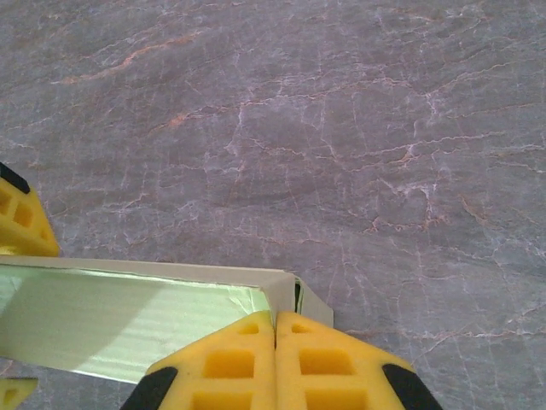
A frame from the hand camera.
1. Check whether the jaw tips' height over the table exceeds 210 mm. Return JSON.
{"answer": false}
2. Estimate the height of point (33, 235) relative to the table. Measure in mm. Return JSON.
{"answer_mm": 102}
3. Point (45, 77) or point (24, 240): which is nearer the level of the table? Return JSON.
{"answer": "point (45, 77)"}
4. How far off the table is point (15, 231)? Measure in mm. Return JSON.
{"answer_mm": 110}
